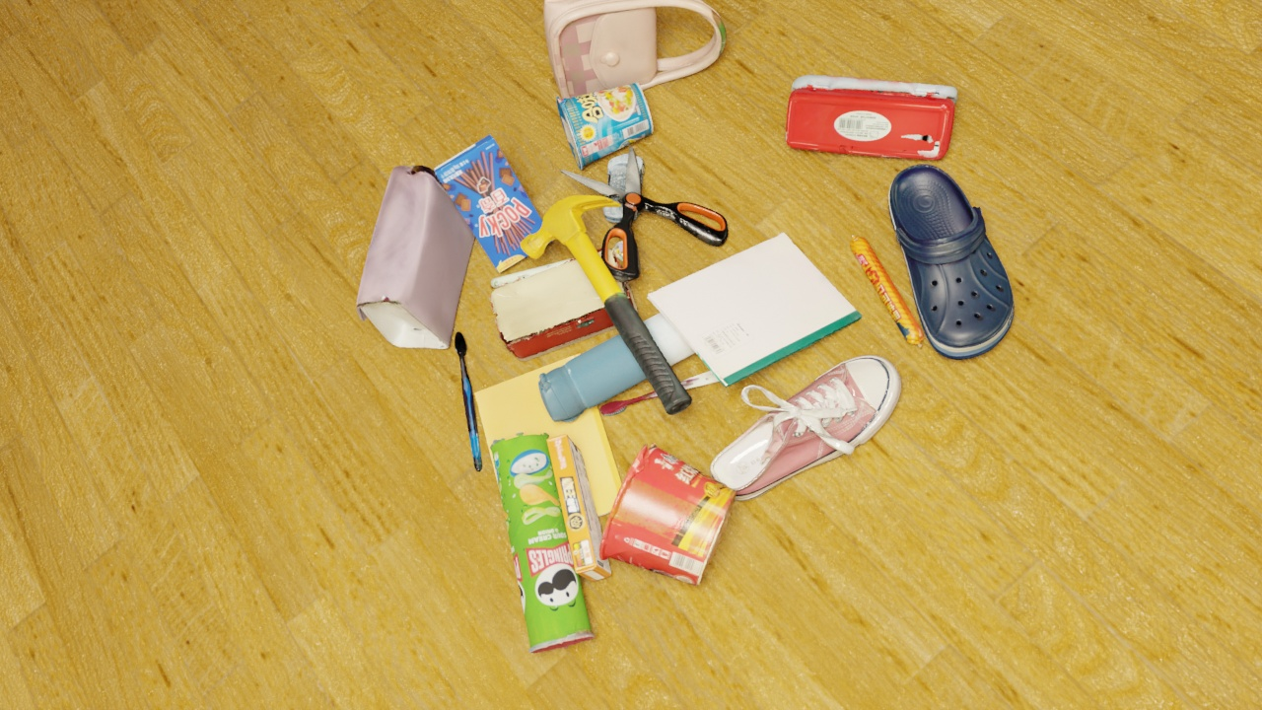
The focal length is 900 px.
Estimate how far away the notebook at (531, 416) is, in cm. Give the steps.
Opposite edges: (543, 366), (599, 515)
True size across the view ≈ 19.2 cm
Size in the image = √((599 − 543)² + (515 − 366)²) = 159 px
Distance = focal length × true size / size in the image = 900 × 19.2 / 159 = 108.7 cm
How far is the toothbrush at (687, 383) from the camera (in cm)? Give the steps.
Opposite edges: (600, 412), (715, 376)
True size across the view ≈ 14.3 cm
Size in the image = √((715 − 600)² + (412 − 376)²) = 121 px
Distance = focal length × true size / size in the image = 900 × 14.3 / 121 = 106.4 cm
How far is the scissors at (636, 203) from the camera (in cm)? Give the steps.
Opposite edges: (604, 264), (725, 218)
True size across the view ≈ 16.2 cm
Size in the image = √((725 − 604)² + (264 − 218)²) = 129 px
Distance = focal length × true size / size in the image = 900 × 16.2 / 129 = 113.0 cm
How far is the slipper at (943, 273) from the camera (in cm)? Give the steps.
Opposite edges: (926, 164), (980, 354)
True size across the view ≈ 22.4 cm
Size in the image = √((980 − 926)² + (354 − 164)²) = 198 px
Distance = focal length × true size / size in the image = 900 × 22.4 / 198 = 101.8 cm
